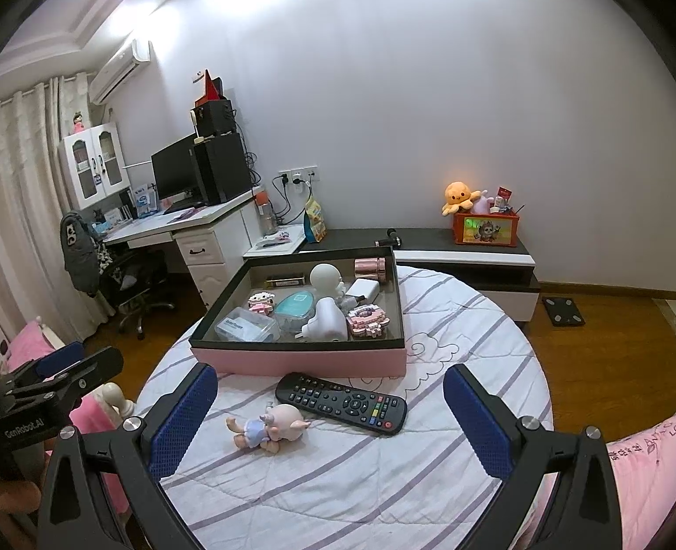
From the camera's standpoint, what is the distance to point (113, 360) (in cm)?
11.8

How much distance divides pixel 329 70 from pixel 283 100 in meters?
0.312

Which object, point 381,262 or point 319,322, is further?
point 381,262

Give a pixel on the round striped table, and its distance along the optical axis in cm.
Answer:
[356, 485], 18.8 cm

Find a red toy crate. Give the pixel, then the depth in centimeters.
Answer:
(487,227), 112.4 centimeters

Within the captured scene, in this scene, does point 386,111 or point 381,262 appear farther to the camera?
point 386,111

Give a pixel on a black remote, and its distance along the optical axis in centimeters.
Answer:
(343, 402), 26.3 centimeters

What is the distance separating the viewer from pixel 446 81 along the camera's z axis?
39.73 inches

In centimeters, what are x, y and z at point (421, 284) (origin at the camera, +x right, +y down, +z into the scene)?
(14.1, 1.5, 44.1)

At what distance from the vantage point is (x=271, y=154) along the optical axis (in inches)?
57.06

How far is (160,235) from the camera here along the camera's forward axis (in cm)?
126.9

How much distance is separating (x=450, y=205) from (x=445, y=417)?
3.811 ft

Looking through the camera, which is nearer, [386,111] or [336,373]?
[336,373]

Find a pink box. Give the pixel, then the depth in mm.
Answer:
[299, 361], 298 mm

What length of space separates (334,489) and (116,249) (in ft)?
6.738

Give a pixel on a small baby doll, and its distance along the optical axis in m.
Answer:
(268, 430), 0.229 m

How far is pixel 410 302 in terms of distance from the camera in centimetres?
40.8

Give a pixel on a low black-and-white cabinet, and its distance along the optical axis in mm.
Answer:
(465, 251), 1142 mm

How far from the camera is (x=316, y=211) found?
57.07 inches

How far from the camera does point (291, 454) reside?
8.75 inches

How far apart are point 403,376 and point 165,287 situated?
7.798 feet

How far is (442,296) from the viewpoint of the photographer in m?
0.401

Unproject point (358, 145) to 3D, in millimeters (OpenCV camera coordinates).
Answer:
(112, -680, 1311)
